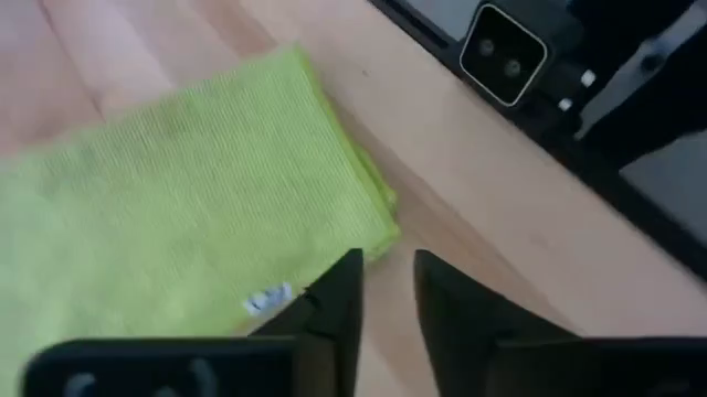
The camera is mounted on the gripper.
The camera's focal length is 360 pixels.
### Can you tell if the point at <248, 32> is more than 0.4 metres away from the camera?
No.

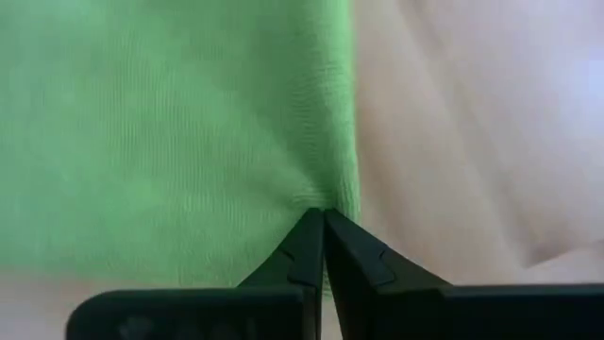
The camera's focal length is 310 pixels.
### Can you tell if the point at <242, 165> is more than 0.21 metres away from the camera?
No.

